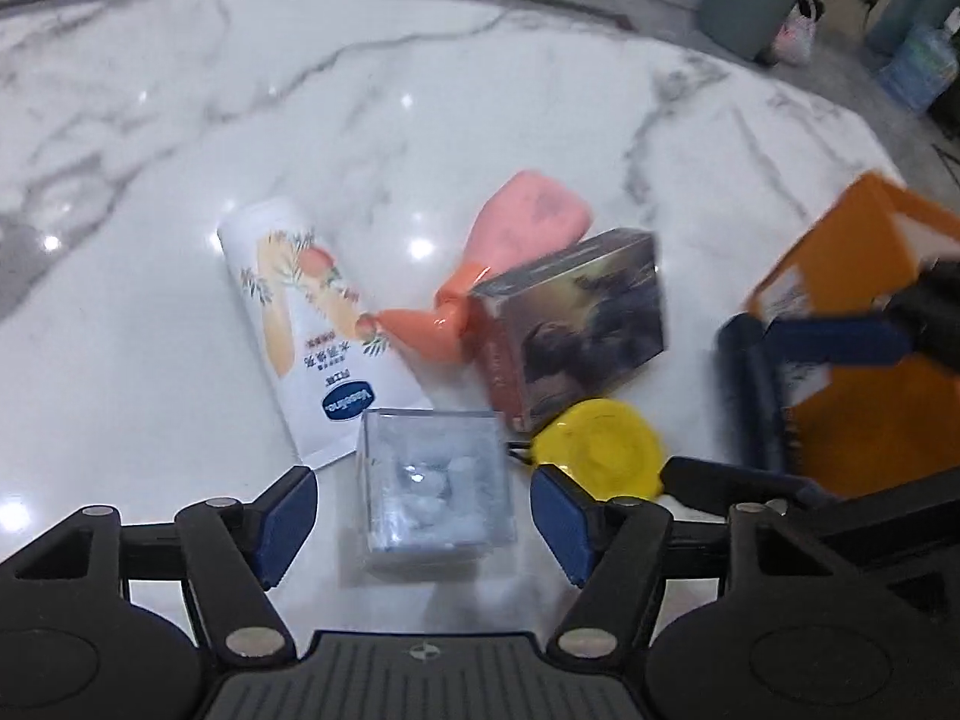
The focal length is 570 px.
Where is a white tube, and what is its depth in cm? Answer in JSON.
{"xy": [330, 361], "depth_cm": 22.4}
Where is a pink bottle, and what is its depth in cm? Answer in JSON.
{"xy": [532, 218], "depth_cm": 23.9}
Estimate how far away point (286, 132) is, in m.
0.30
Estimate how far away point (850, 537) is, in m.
0.09
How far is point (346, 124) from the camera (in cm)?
31.2
